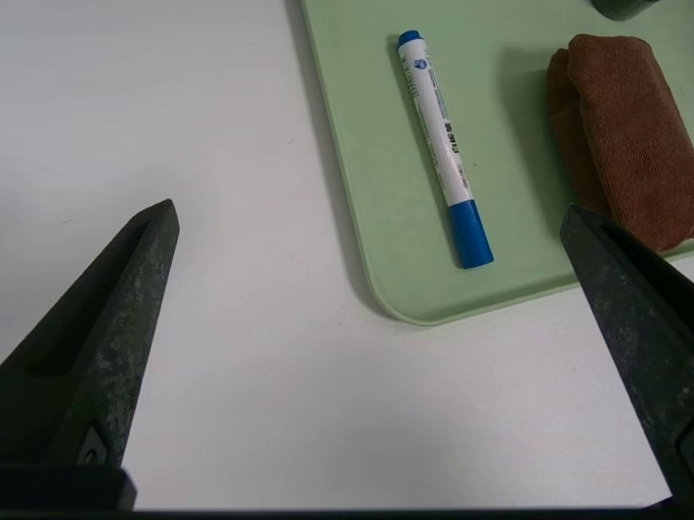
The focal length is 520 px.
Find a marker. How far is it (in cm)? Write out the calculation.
Position in the image: (469, 234)
Opposite edges: (405, 32), (478, 265)
Apparent size = sqrt((478 - 405)^2 + (265 - 32)^2) = 244 px
Physical size ≈ 14.3 cm
Depth = focal length * physical size / apparent size = 520 * 14.3 / 244 = 30.5 cm
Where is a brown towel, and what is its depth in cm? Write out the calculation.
Position in the image: (634, 168)
Opposite edges: (579, 35), (667, 249)
Apparent size = sqrt((667 - 579)^2 + (249 - 35)^2) = 231 px
Physical size ≈ 13.1 cm
Depth = focal length * physical size / apparent size = 520 * 13.1 / 231 = 29.5 cm
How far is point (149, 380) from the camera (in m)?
0.25
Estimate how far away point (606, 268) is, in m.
0.10
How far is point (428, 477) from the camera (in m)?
0.28
